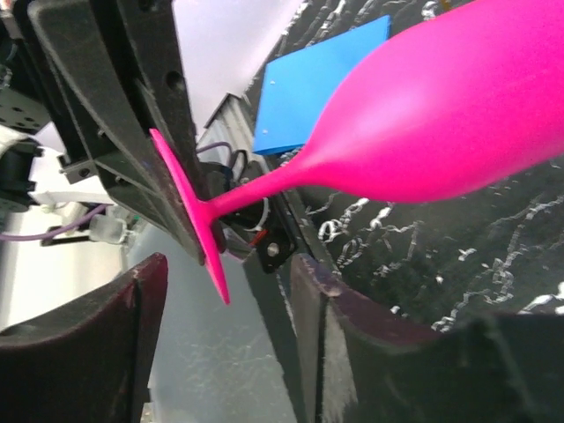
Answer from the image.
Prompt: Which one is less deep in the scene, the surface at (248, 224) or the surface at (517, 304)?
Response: the surface at (517, 304)

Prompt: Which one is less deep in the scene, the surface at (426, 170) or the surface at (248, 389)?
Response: the surface at (426, 170)

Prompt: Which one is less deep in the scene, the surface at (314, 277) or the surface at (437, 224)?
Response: the surface at (314, 277)

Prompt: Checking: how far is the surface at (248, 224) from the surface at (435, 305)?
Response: 0.290 m

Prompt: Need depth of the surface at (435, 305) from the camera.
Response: 0.380 m

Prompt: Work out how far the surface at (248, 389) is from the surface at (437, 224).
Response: 0.351 m

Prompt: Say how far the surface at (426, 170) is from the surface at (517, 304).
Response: 0.244 m

